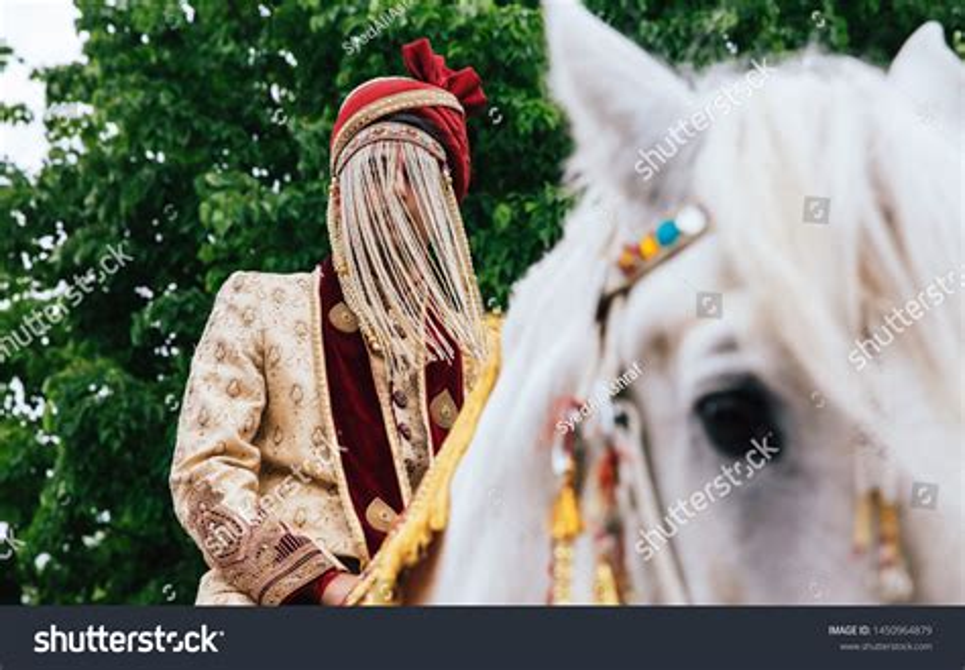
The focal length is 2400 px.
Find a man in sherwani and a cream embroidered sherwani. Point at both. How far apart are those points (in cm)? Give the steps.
Man in sherwani: pixel (338, 359), depth ≈ 439.8 cm
Cream embroidered sherwani: pixel (286, 442), depth ≈ 434.3 cm
Gap across the image ≈ 17.6 cm
Depth gap = 439.8 − 434.3 = 5.5 cm
Total distance = √(gap across the image² + depth gap²) = √(17.6² + 5.5²) = 18.4 cm
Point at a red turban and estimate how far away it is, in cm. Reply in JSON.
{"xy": [422, 102], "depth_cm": 433.3}
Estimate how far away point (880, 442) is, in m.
3.206
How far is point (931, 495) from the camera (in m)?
3.179
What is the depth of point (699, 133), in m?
3.436
